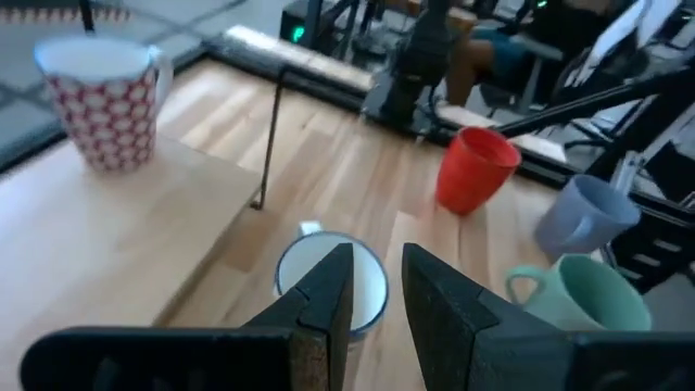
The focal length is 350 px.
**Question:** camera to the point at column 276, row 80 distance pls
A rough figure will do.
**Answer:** 65 cm

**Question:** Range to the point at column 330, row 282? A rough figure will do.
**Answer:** 8 cm

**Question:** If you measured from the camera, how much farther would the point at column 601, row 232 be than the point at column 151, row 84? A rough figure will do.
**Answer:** 13 cm

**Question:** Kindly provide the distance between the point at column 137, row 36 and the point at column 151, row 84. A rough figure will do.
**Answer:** 259 cm

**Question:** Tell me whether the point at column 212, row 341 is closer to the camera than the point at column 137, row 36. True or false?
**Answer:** True

